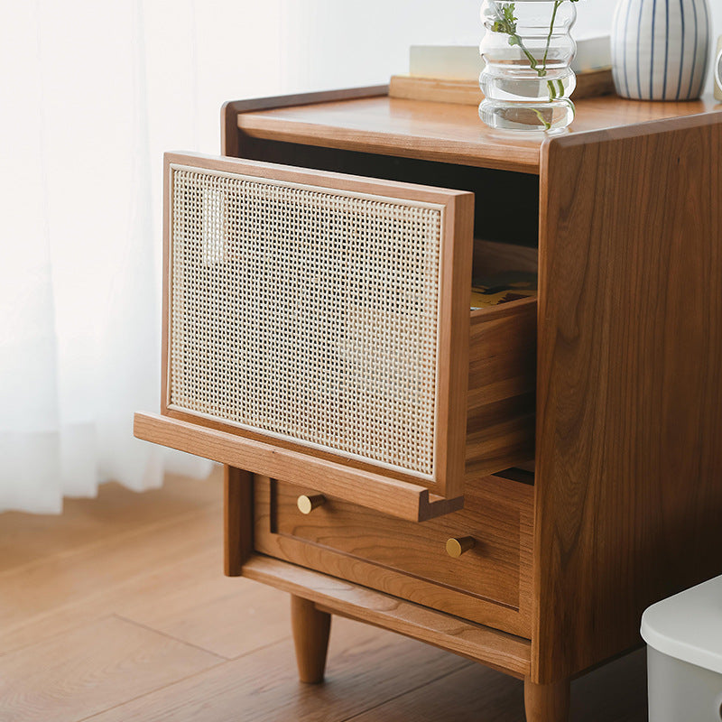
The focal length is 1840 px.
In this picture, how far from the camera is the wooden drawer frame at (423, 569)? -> 2.11 m
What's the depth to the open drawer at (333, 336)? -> 1.92 m
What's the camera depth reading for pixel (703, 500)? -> 2.14 m
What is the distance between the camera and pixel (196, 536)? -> 2.89 m
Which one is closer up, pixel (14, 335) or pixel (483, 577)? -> pixel (483, 577)
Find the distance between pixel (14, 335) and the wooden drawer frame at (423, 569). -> 0.97 m
